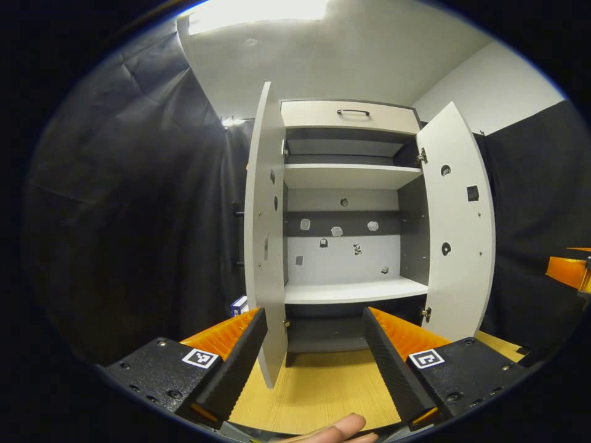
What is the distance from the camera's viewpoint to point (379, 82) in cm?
150.2

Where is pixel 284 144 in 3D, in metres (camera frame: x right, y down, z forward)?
(-0.039, -0.266, 0.563)

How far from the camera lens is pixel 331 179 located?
70.5cm

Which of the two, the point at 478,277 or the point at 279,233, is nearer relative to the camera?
the point at 478,277

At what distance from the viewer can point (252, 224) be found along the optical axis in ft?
0.94

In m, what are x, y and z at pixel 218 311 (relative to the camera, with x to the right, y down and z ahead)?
(-0.426, 0.539, 0.895)

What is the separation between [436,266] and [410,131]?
0.52 metres

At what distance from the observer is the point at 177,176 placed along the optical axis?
2.168 ft

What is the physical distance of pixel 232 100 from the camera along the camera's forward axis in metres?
1.82

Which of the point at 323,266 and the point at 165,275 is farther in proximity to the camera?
the point at 323,266

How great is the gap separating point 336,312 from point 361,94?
245.0cm

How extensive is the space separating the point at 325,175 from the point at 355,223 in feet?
0.97

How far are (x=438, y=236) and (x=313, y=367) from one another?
668 mm

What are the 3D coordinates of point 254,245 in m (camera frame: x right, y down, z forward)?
(-0.063, 0.042, 0.292)

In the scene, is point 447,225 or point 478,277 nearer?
point 478,277

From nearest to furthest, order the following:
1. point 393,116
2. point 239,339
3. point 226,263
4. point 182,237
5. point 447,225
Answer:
point 239,339, point 447,225, point 393,116, point 182,237, point 226,263

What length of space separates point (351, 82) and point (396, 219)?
1.90 metres

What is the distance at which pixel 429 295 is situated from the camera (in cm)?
47.5

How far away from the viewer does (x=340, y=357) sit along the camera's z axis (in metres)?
0.56

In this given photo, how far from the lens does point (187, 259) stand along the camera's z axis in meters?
0.74

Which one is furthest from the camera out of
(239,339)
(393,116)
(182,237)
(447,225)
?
(182,237)

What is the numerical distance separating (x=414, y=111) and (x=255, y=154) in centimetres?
67.2

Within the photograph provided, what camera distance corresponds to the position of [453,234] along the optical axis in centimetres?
38.2
